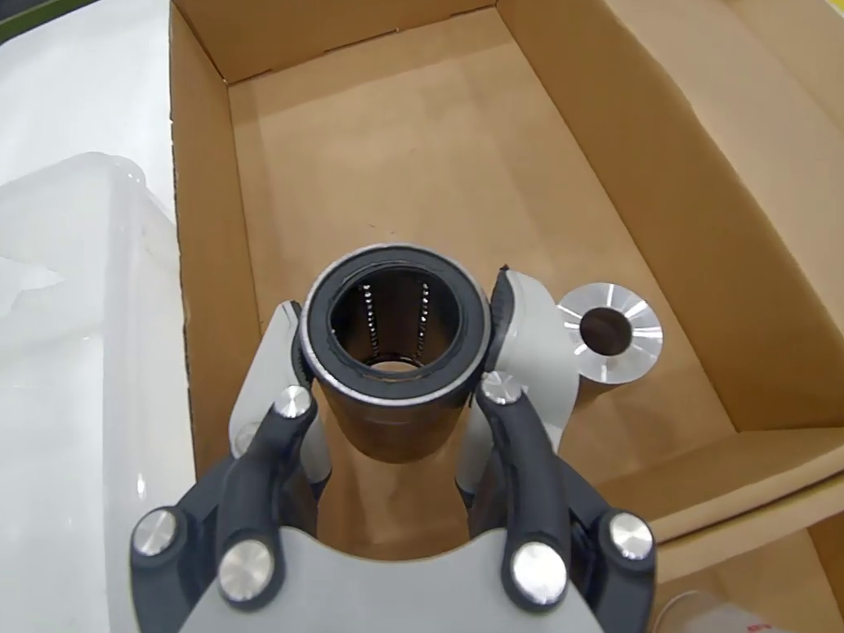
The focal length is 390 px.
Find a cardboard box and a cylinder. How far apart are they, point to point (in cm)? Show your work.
Cardboard box: at (578, 85), depth ≈ 21.2 cm
Cylinder: at (614, 331), depth ≈ 14.3 cm
Offset in the image plane ≈ 13.3 cm
Depth offset = 21.2 - 14.3 = 6.9 cm
Distance = sqrt(offset in the image plane^2 + depth offset^2) = sqrt(13.3^2 + 6.9^2) = 15.0 cm
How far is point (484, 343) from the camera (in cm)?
10.2
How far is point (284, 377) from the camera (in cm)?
9.7
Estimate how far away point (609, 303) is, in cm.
14.2
